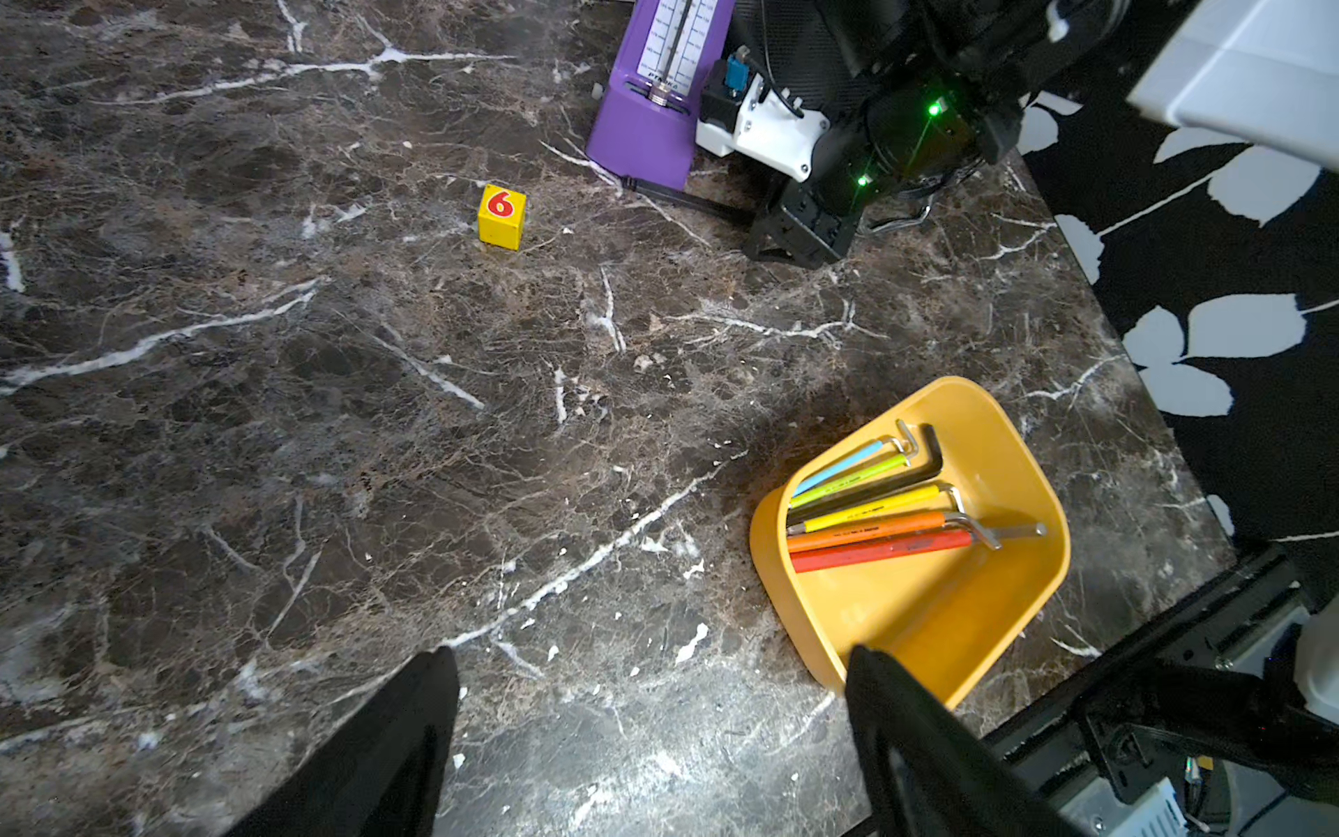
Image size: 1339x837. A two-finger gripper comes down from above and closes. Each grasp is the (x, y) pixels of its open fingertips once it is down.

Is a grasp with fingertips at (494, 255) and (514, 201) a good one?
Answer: Yes

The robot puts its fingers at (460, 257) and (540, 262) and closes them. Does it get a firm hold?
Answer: No

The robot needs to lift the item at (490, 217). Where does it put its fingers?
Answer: [[468, 216], [536, 236]]

